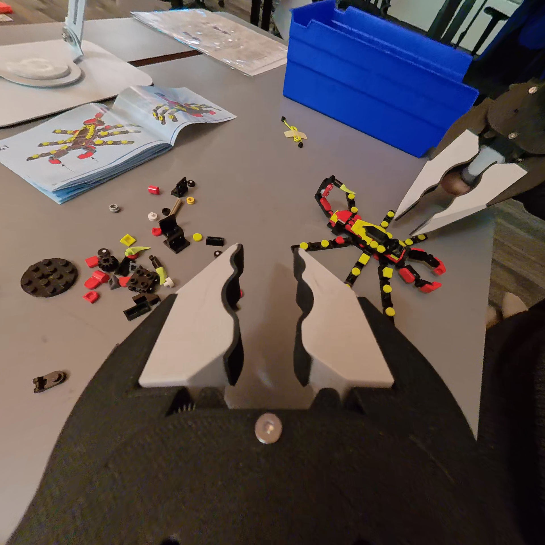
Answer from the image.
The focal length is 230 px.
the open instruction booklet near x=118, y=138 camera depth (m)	0.246
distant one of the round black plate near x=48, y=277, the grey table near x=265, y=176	grey table
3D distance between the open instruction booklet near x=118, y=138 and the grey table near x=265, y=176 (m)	0.163
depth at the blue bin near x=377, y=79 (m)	0.332
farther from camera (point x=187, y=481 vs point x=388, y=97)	point x=388, y=97
